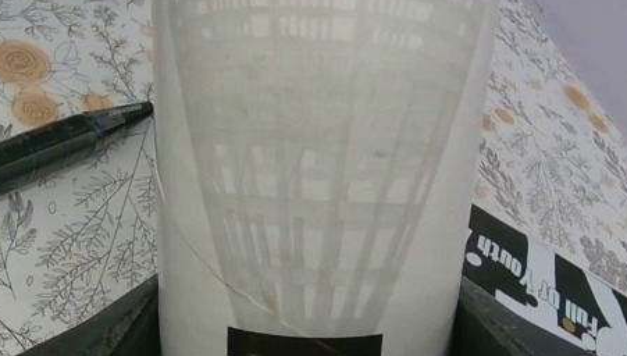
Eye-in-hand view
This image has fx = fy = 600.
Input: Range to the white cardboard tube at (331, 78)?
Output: 8.6 cm
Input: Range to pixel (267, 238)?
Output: 9.1 cm
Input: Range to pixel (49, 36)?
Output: 40.9 cm
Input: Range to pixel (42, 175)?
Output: 33.3 cm
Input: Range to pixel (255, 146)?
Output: 8.8 cm
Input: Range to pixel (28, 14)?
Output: 41.4 cm
